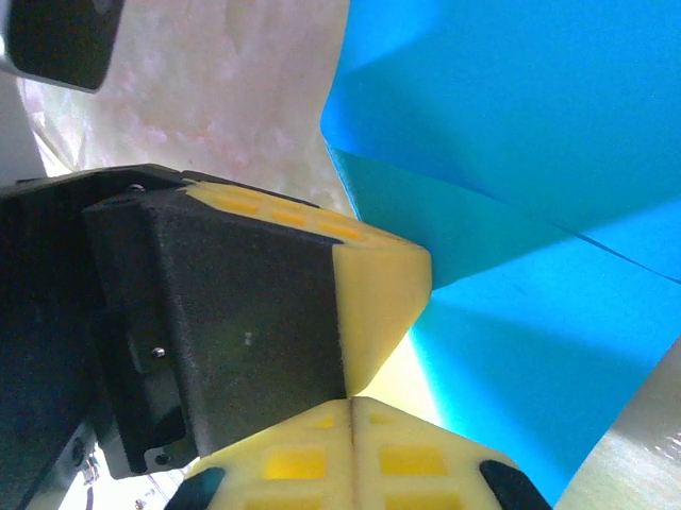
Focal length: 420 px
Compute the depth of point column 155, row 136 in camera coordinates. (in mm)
About 194mm.
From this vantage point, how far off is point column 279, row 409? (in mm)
About 87mm.
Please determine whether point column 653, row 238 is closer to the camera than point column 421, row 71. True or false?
True.
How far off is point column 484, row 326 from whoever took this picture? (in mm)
About 106mm.
